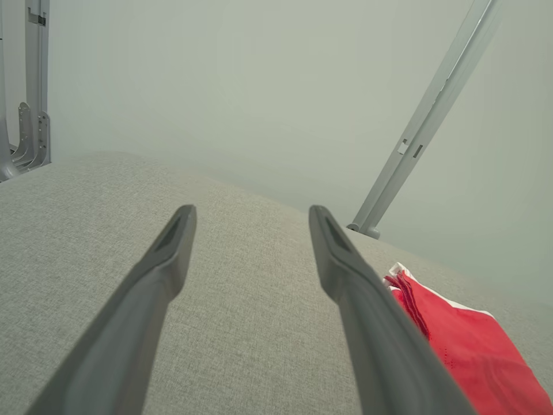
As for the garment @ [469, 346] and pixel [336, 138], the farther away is pixel [336, 138].
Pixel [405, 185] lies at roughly 0.793m from the camera.
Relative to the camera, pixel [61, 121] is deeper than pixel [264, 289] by 0.469m.
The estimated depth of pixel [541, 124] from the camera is 0.701m.
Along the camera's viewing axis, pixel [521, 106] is 0.687m out.
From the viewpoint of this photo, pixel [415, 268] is 0.457m away.
